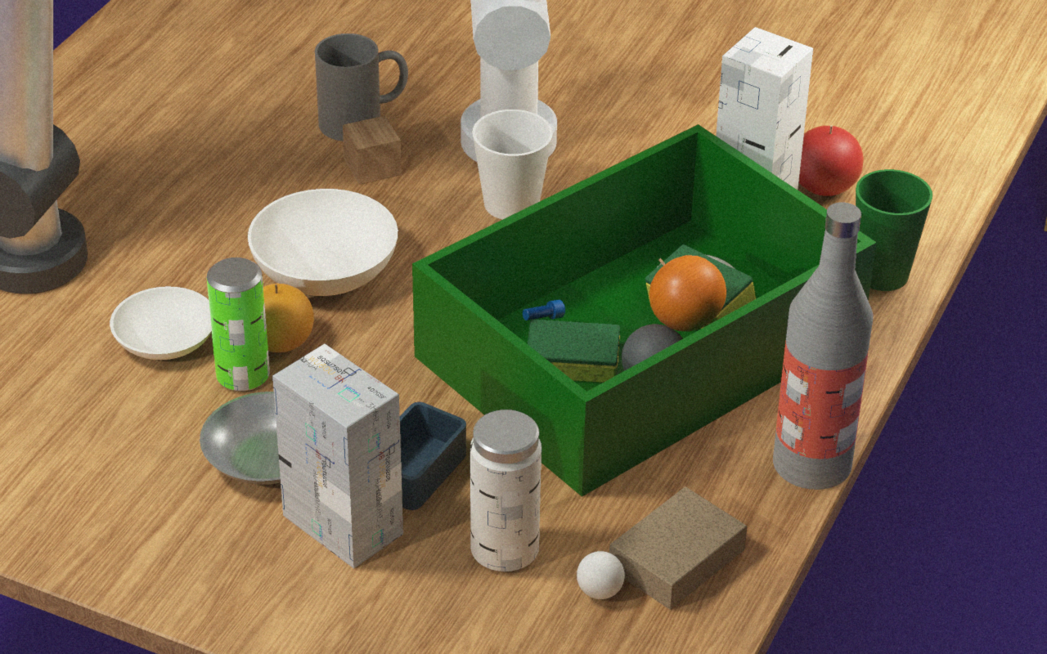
The z-distance from the camera to the sponge at (577, 347) is 2.31 meters.
Between point (964, 13) and the cup at (892, 222), the one that comes first in depth is the cup at (892, 222).
The camera sees the can at (238, 324) at a depth of 2.25 meters.
The photo places the ball at (600, 575) at a depth of 2.07 meters.
The depth at point (689, 235) is 2.50 meters.
The depth of point (888, 277) is 2.43 meters.
The nearer to the camera, of point (878, 258) and point (891, 423), is point (878, 258).
From the lens, point (43, 391) is about 2.30 meters away.
